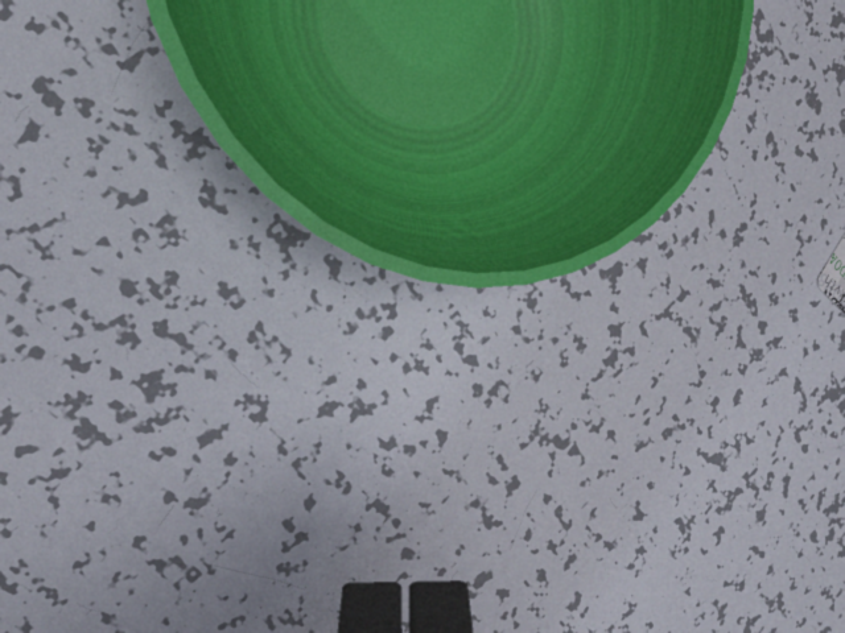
(1) What's the offset between my fingertips and point <29, 631>, per axis of my own frame (centimetres)?
Solution: 8.7 centimeters to the left, 4.1 centimeters down and 3.5 centimeters forward
(2) by how far is point <147, 248> above or below the gripper axis in the wrist cam image
I need it in centimetres.
Solution: 4.0 centimeters up
(3) How far forward of the tool tip is point <147, 248>, along the tool axis (centimetres)?
Solution: 7.0 centimeters
(4) How big is the gap between the gripper tips and point <832, 406> (centimetres)?
Solution: 19.2 centimeters
(5) Side of point <147, 248> with respect to the end effector: left or right?
Solution: left
